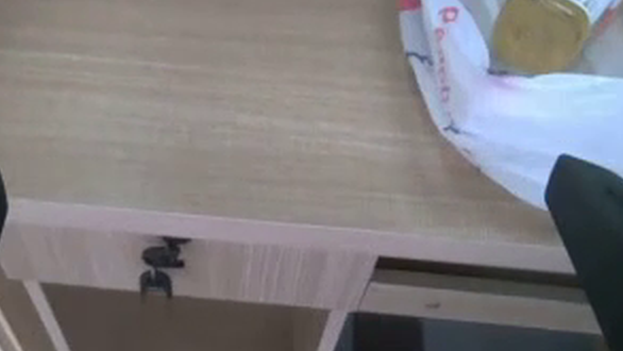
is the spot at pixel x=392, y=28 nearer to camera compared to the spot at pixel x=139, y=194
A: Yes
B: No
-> B
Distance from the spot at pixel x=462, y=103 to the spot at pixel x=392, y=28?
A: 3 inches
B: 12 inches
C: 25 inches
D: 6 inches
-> D
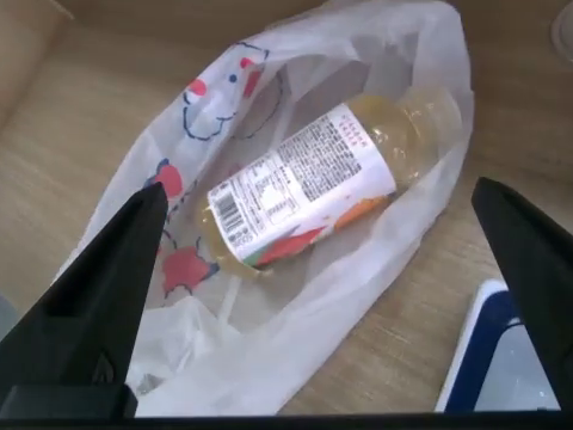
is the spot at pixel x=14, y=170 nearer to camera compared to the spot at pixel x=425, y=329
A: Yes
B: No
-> B
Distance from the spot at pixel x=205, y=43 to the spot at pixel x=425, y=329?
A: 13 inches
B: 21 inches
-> A
